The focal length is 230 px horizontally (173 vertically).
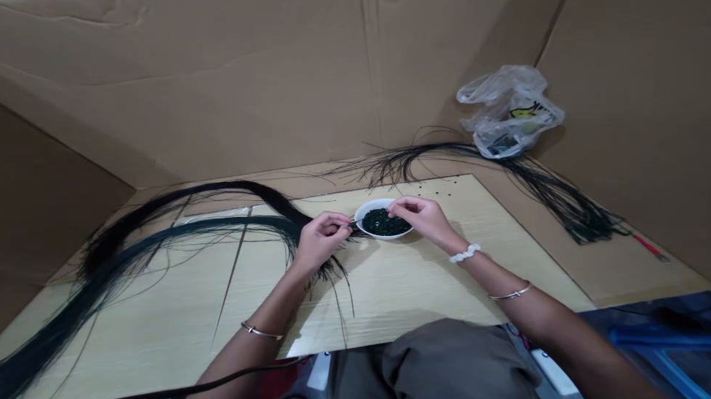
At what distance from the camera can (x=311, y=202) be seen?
544 millimetres

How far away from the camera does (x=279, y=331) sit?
0.296 meters

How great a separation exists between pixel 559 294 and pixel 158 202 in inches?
34.64

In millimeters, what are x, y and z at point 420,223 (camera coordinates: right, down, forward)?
(96, 48, 328)

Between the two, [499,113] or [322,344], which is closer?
[322,344]

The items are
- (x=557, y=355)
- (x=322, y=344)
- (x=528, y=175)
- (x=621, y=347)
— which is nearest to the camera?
(x=557, y=355)

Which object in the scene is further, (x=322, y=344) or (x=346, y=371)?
(x=346, y=371)

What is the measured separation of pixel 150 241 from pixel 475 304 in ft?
2.136

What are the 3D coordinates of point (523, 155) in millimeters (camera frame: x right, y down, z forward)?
(427, -147, 565)

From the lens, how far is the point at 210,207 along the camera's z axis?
57.6 cm

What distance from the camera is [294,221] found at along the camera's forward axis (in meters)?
0.508

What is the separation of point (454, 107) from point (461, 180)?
0.830 feet

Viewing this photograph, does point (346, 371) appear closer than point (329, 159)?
Yes

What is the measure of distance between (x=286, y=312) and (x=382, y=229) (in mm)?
235

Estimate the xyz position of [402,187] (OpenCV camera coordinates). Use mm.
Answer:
(112, -35, 545)

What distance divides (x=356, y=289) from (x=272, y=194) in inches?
14.31

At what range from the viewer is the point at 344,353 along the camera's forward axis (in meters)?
0.410

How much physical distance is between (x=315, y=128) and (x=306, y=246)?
16.28 inches

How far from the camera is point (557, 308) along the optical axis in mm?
247

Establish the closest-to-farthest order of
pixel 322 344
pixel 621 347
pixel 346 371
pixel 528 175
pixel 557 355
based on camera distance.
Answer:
pixel 557 355 → pixel 322 344 → pixel 346 371 → pixel 528 175 → pixel 621 347

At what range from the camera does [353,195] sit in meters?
0.545

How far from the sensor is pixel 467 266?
30.9 cm

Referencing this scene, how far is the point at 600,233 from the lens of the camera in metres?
0.360
